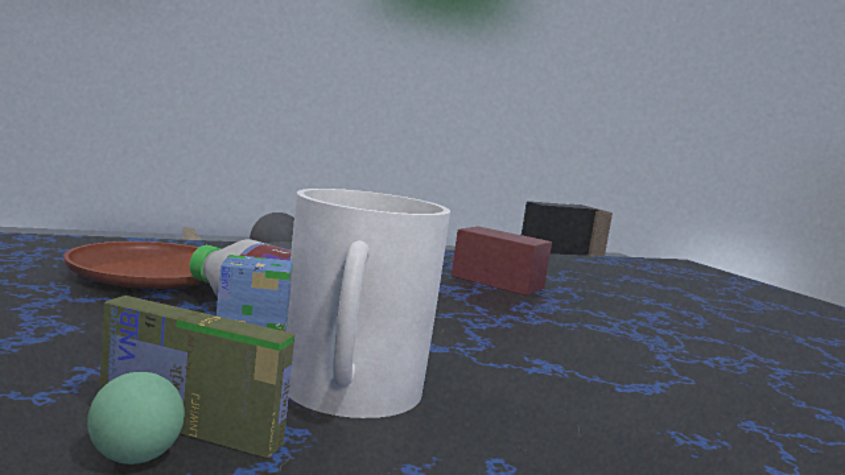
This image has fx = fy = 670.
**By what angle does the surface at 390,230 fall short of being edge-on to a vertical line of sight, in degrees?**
0 deg

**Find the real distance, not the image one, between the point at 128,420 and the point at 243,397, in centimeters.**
5 cm

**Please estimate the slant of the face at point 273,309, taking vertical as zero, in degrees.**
0 deg

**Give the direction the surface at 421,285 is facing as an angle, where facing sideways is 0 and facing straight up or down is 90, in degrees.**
1 deg

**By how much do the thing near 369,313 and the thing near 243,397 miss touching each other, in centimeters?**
2 cm

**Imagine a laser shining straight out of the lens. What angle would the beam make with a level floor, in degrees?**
10 deg

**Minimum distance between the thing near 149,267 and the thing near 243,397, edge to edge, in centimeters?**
19 cm

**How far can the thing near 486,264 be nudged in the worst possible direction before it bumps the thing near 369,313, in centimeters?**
29 cm

